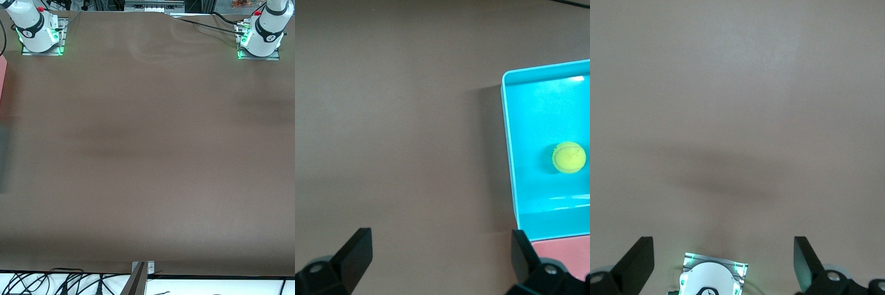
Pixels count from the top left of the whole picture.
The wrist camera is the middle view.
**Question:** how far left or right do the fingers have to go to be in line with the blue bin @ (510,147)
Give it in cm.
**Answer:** Right by 10.7 cm

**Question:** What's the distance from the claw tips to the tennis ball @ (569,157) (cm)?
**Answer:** 38.0 cm

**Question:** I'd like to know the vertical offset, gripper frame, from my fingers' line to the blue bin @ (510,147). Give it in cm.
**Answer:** Up by 3.0 cm

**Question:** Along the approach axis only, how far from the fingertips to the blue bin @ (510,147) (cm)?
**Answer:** 27.6 cm

